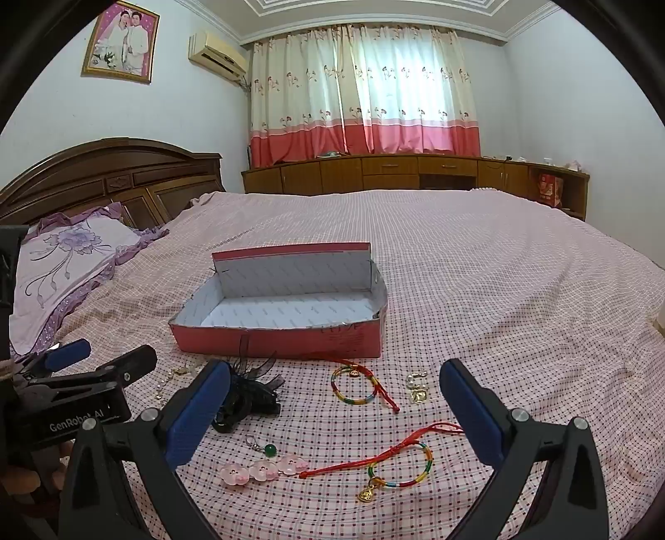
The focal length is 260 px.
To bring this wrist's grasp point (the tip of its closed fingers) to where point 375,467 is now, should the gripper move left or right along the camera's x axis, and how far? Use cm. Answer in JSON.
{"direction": "right", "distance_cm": 3.0}

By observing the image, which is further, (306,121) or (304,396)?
(306,121)

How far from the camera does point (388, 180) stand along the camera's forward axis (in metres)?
2.12

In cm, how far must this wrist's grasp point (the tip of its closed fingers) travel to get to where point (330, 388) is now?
12.4

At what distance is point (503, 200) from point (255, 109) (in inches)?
94.91

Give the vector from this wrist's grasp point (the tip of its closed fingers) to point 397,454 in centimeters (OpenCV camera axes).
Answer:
(4.8, 9.1, 3.2)

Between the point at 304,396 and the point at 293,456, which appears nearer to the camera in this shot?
the point at 293,456

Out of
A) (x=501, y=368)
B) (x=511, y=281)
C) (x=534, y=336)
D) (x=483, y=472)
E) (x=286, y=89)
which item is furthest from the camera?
(x=286, y=89)

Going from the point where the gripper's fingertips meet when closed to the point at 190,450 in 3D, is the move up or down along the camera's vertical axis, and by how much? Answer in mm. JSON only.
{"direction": "down", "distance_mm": 18}

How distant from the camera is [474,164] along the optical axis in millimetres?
1933

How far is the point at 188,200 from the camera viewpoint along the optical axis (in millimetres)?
1267

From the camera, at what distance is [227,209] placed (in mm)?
1095

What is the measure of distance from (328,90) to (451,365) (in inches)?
108.18

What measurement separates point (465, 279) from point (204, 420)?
0.41 meters

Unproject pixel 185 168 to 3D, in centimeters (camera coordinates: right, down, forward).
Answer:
(-96.7, -78.4, 133.2)

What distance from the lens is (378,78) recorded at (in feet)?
6.30

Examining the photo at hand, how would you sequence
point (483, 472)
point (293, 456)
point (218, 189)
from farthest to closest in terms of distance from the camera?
point (218, 189)
point (293, 456)
point (483, 472)

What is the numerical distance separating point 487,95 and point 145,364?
3.31 meters

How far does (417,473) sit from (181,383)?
0.26 meters

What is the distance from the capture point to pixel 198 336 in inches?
11.12

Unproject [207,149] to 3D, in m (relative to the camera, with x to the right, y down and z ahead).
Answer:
(-0.992, -1.093, 1.612)

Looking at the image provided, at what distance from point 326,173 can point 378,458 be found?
2308mm

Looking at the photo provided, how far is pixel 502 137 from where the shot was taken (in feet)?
6.55

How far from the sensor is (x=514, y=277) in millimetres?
367

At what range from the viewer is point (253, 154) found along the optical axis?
2230 millimetres

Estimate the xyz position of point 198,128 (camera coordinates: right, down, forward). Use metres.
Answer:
(-1.018, -1.209, 1.447)

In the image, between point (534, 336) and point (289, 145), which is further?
point (289, 145)
